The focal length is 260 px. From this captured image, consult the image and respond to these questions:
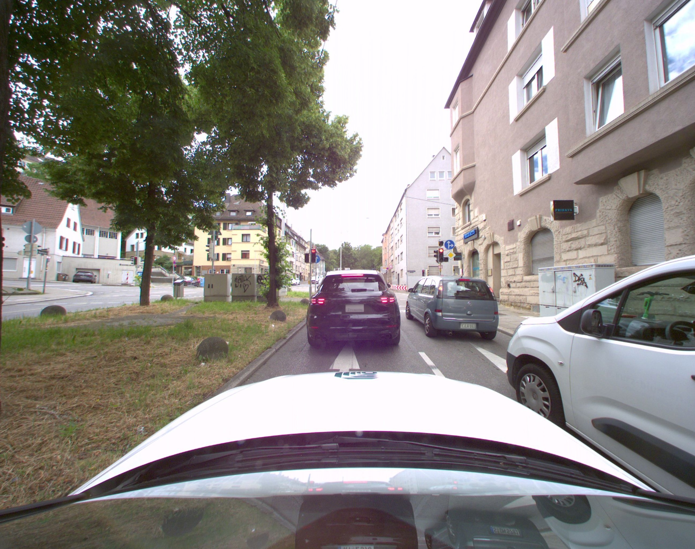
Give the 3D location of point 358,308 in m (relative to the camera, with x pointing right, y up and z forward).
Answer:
(0.11, -0.67, 4.97)

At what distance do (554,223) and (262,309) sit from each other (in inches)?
423

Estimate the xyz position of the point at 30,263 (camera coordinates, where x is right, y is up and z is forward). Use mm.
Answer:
(-37115, 1082, 29970)

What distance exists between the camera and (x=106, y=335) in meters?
4.89

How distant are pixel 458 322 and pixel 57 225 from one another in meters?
46.3

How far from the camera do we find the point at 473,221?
15247 millimetres

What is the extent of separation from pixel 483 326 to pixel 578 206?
541 centimetres

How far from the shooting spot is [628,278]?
1968mm

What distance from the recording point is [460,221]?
1716 cm

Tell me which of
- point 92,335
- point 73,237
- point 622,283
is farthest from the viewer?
point 73,237

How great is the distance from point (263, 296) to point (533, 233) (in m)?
12.0

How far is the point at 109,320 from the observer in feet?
24.3

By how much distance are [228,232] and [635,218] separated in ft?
179

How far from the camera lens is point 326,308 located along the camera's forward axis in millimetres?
5108

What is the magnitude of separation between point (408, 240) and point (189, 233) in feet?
100

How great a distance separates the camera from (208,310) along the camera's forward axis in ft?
30.5

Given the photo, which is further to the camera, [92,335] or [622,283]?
[92,335]

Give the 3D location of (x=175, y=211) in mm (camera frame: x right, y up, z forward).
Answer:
(-6131, 2089, 9009)

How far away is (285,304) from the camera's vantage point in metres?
11.2

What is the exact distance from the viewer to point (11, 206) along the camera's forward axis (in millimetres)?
2517

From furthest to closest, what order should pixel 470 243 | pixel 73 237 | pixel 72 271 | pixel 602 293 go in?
pixel 73 237 → pixel 72 271 → pixel 470 243 → pixel 602 293

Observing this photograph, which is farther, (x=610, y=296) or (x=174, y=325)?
(x=174, y=325)
